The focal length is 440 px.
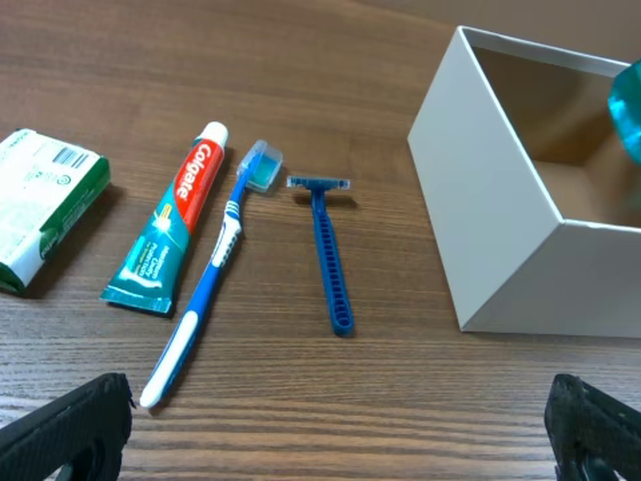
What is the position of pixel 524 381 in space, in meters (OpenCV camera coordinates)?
(0.119, 0.083, 0.247)

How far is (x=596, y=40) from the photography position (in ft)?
1.948

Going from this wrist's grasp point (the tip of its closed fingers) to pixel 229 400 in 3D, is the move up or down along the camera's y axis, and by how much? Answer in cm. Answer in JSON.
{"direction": "down", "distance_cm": 4.2}

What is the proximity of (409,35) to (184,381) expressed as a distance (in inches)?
18.33

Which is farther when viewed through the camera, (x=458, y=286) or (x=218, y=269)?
(x=458, y=286)

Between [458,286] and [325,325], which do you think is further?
[458,286]

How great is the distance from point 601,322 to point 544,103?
0.609 feet

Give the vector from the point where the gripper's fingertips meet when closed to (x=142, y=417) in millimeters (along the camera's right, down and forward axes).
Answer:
(-83, 45, 102)

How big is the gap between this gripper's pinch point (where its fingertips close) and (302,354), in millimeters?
139

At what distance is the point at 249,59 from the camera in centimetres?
40.5

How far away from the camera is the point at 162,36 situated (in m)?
0.398

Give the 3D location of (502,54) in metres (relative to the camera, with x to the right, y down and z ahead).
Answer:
(0.135, -0.138, 0.313)

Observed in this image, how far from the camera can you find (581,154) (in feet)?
1.290

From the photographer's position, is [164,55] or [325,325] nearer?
[325,325]

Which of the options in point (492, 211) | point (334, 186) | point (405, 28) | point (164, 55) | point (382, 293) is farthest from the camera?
point (405, 28)

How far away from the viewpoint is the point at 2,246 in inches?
8.19

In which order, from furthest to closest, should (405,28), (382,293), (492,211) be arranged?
(405,28), (382,293), (492,211)

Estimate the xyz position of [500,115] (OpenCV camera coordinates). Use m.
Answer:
(0.099, -0.069, 0.233)

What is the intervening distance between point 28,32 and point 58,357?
29.5 centimetres

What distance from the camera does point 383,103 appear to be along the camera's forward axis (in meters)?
0.405

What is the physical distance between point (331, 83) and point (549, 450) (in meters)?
0.338

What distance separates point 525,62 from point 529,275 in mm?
190

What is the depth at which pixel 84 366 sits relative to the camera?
0.206 meters

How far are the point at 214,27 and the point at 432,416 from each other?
39.8cm

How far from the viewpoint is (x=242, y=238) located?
0.272 m

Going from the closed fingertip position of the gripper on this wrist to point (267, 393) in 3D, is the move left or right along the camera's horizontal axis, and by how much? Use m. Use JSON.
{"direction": "left", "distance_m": 0.030}

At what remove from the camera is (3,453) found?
0.064 meters
